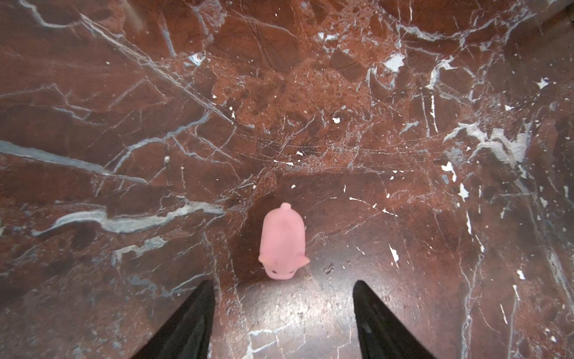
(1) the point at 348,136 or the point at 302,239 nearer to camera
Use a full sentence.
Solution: Between the point at 348,136 and the point at 302,239, the lens is nearest to the point at 302,239.
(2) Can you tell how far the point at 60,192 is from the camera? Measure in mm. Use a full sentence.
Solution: From where the picture was taken, the point at 60,192 is about 142 mm away.
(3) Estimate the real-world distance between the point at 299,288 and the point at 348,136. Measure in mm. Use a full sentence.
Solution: The vector from the point at 299,288 to the point at 348,136 has a length of 121 mm.
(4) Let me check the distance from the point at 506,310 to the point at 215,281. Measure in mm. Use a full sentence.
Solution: As the crow flies, the point at 506,310 to the point at 215,281 is 241 mm.
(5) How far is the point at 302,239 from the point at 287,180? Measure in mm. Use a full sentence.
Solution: The point at 302,239 and the point at 287,180 are 45 mm apart.
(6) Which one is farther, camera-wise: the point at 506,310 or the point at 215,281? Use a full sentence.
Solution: Measured from the camera, the farther of the point at 506,310 and the point at 215,281 is the point at 506,310.
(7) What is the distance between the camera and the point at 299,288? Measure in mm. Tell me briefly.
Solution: The point at 299,288 is at a depth of 153 mm.
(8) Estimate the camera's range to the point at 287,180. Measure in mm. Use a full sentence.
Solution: From the lens, the point at 287,180 is about 161 mm away.
